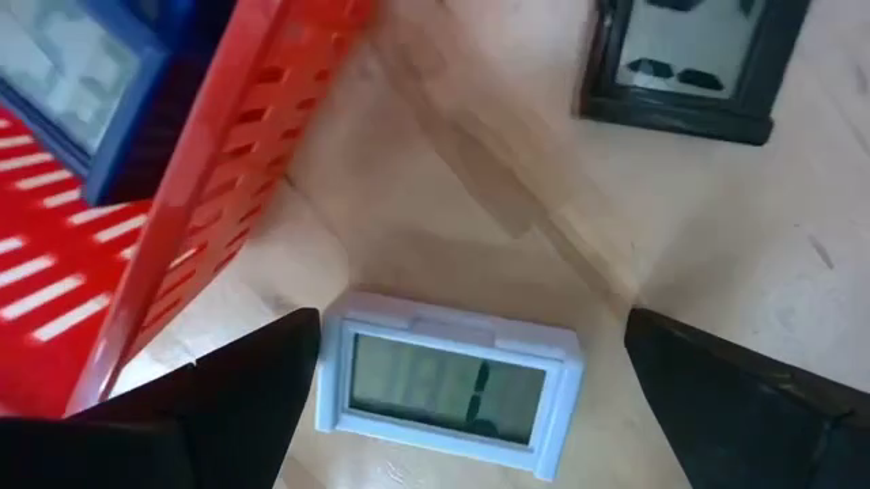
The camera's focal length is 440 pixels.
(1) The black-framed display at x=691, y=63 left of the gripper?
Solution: nope
